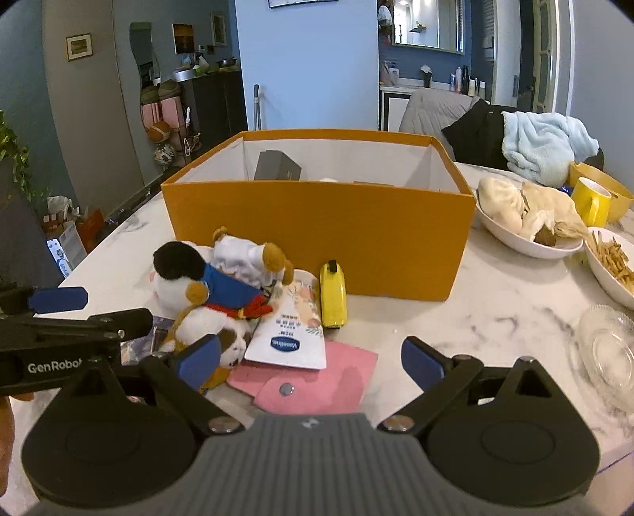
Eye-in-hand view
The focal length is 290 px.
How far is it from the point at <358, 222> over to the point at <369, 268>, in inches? 2.0 in
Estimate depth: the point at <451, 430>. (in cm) 5.3 cm
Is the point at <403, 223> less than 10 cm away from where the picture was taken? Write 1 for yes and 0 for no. 0
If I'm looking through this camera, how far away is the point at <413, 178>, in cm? 40.6 cm
